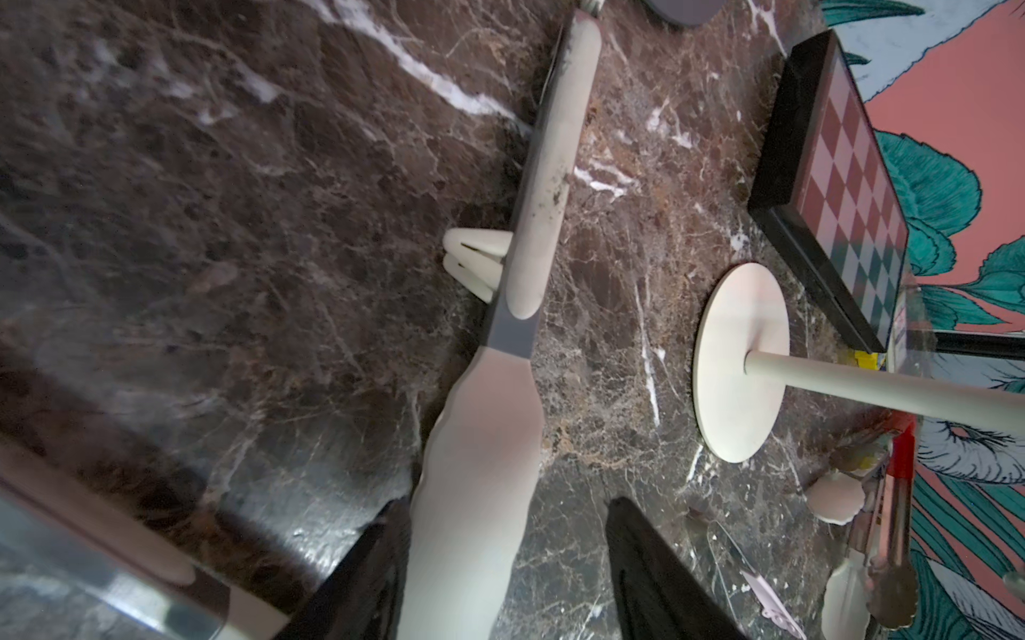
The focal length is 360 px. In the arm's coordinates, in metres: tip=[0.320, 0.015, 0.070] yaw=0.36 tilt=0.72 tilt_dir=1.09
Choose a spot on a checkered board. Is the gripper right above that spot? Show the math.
Checkered board: pixel (849, 207)
Going straight down, the gripper lands at: (489, 500)
Error right in the picture: about 0.354 m
Error up in the picture: about 0.126 m
Picture right, in the arm's axes = (cos(yaw), sin(yaw)) = (cos(0.36), sin(0.36)) = (0.936, 0.352)
Picture up, in the arm's axes = (-sin(yaw), cos(yaw)) = (-0.352, 0.936)
Move = error right * picture right + error up * picture up = 0.354 * (0.936, 0.352) + 0.126 * (-0.352, 0.936) = (0.287, 0.243) m
Target = tip + move = (0.320, 0.015) + (0.287, 0.243) = (0.607, 0.258) m
Distance to move = sqrt(0.287^2 + 0.243^2) = 0.376 m
Lined up (within 0.02 m)? 0.376 >= 0.02, so no
